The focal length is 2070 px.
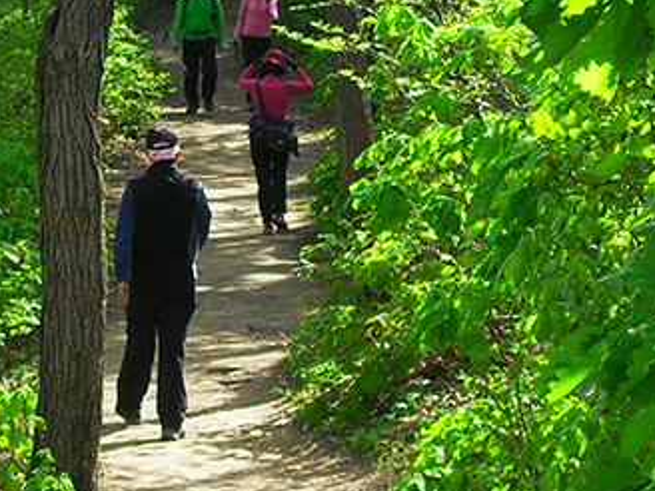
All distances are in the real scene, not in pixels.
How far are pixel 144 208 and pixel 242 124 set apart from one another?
15.2 metres

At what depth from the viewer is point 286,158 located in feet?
63.2

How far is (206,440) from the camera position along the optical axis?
1296 cm

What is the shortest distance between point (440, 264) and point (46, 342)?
2.13 metres

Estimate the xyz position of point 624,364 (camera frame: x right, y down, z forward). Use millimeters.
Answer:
(377, 151, 2672)

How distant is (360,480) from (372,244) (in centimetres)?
135

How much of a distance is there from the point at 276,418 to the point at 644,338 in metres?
11.1

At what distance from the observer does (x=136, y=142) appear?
24618mm

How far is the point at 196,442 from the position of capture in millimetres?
12873

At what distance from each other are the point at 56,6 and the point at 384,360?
3.71 metres

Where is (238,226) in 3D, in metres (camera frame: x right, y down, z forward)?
(-0.90, -0.19, 20.81)

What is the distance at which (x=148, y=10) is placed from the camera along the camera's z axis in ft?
111

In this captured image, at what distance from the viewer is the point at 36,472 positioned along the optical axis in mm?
9886

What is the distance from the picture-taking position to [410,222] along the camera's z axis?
29.7ft

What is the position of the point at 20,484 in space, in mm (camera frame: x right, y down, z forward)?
(-1559, 1213, 10464)

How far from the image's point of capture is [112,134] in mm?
22936

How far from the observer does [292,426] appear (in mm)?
13347

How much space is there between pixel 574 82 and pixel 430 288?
3.30 m
